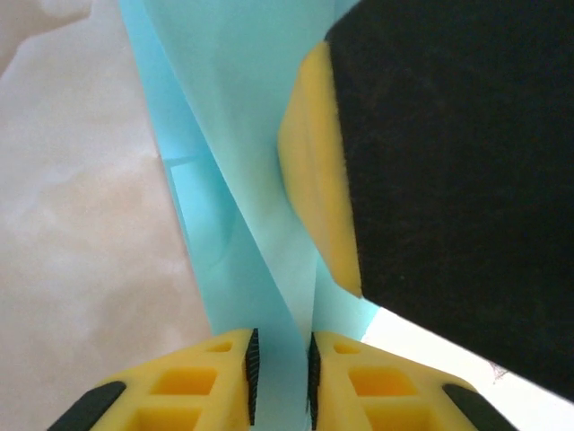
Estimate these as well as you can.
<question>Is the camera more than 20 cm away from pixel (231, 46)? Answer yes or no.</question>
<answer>no</answer>
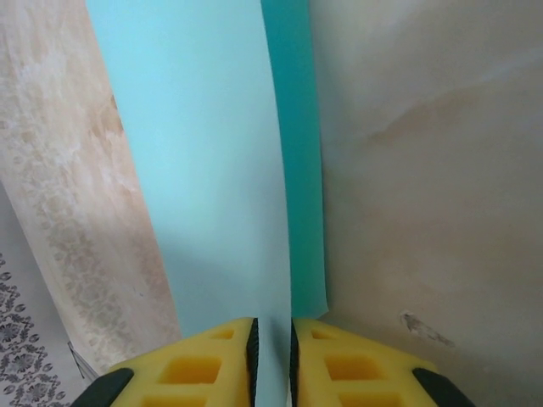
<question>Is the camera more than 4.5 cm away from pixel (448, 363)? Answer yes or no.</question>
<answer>yes</answer>
